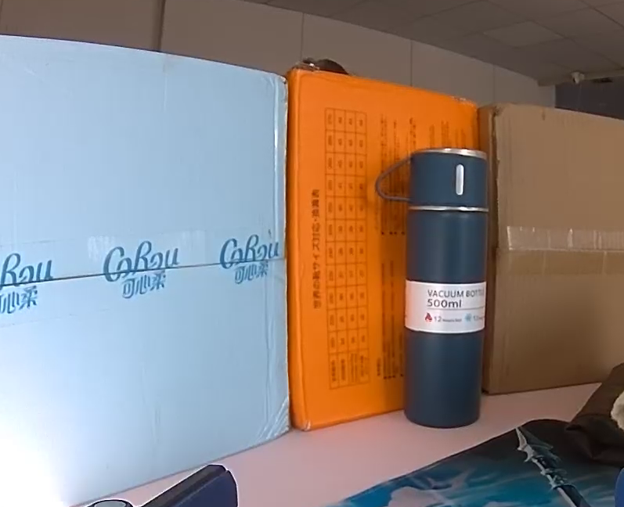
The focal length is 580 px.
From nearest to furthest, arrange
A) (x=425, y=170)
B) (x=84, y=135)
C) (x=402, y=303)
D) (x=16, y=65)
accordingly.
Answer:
(x=16, y=65)
(x=84, y=135)
(x=425, y=170)
(x=402, y=303)

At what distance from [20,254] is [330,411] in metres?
0.272

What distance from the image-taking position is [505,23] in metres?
4.405

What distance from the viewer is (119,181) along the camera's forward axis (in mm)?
341

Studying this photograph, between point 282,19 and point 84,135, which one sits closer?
point 84,135

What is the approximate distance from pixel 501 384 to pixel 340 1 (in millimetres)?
4258

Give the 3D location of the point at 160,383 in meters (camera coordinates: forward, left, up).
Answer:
(0.363, 0.099, -0.081)

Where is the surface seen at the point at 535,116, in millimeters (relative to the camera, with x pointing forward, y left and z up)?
(514, -205, 134)

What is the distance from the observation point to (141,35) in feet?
12.851

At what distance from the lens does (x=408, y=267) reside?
459 millimetres

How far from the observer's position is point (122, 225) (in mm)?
342

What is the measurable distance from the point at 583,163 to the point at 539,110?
0.225 feet

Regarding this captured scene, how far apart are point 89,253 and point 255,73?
0.175m

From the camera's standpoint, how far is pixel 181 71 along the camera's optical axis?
366mm

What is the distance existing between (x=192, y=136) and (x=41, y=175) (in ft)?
0.354

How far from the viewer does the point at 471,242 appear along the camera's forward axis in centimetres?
44.0

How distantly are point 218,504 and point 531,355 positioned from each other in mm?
458

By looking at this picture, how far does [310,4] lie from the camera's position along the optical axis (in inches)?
168.78

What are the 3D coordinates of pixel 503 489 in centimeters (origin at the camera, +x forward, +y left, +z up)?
(31.7, -11.2, -14.2)

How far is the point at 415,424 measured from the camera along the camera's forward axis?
45.5 centimetres

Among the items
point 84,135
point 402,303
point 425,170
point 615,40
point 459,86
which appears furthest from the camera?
point 459,86

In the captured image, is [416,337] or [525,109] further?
[525,109]

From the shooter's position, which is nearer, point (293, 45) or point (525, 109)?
point (525, 109)
